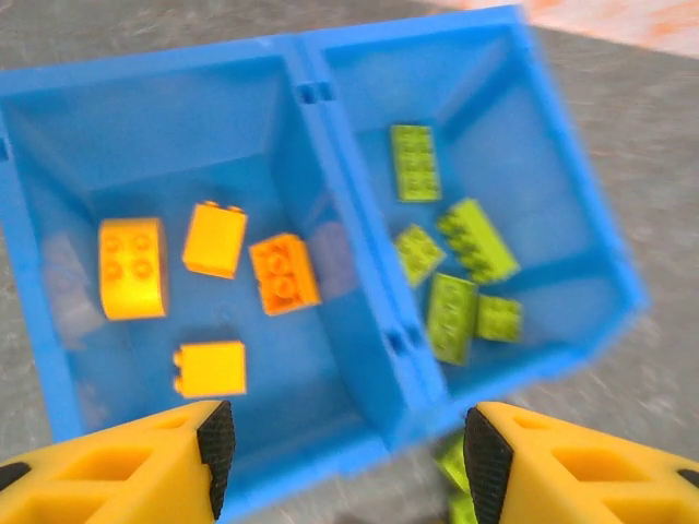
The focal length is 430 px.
Prompt: If you crop this photo a little at a time from the top edge, which of the orange lego @ [280, 257] or the lime green lego @ [413, 150] gets cut off first?
Response: the lime green lego

Prompt: After mirroring the image horizontally, which of the two has the smaller x coordinate, the lime green lego @ [413, 150] or the orange lego @ [280, 257]?
Response: the lime green lego

Prompt: If x increases rightward in the image, is the image x of the orange lego @ [280, 257] minus the image x of the lime green lego @ [413, 150] negative or positive?
Response: negative

